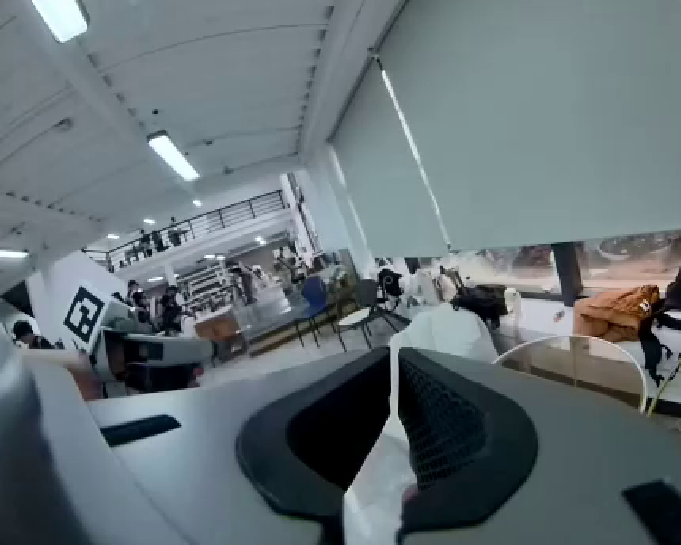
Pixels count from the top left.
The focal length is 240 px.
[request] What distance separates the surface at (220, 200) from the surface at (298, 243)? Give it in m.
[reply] About 1.86 meters, straight-line.
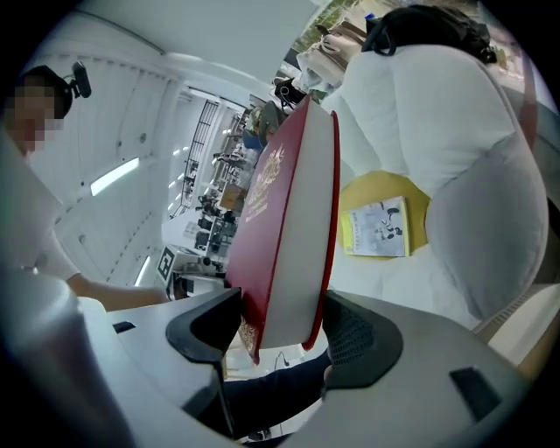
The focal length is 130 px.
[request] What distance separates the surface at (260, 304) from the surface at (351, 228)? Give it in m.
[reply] About 0.52 meters, straight-line.
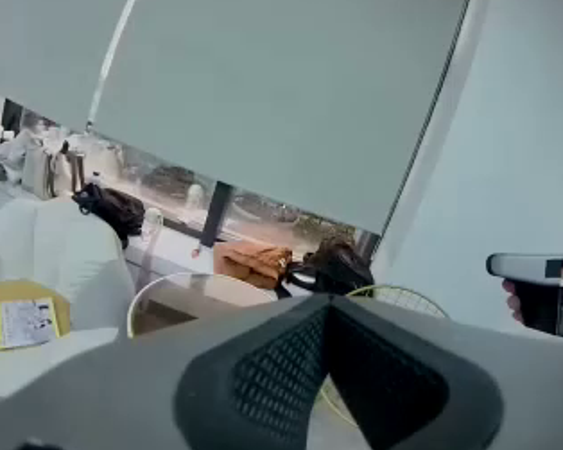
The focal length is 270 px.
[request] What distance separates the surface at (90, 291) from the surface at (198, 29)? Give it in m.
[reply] About 1.28 meters, straight-line.
